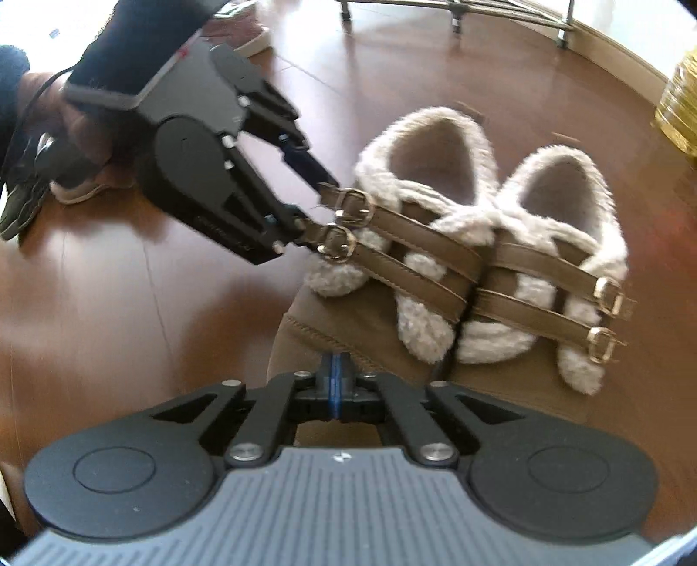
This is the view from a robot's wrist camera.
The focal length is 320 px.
Operator: How far is the metal rack at (458, 13) from where the picture was taken (inches)? A rough figure will do.
Robot: about 16 inches
Operator: What's the distance between the spot at (214, 171) and the metal rack at (458, 13) (inches)? A rough figure will do.
Robot: about 23 inches
Operator: Does the spot at (208, 365) or the spot at (565, 163) sit farther from the camera?
Robot: the spot at (208, 365)
Operator: For this image, determine the depth of the spot at (384, 113). I need it in inches. A rough figure will do.
Robot: about 13 inches
Operator: Please tell me the depth of the spot at (549, 237) as seen from the camera. I need it in inches. A rough figure will do.
Robot: about 6 inches
Operator: How far into the scene is the spot at (214, 171), counting from the camera (inches)? A rough figure will do.
Robot: about 5 inches
Operator: Along the viewing direction, how far away is the spot at (188, 112) (inches)? A rough figure will do.
Robot: about 4 inches
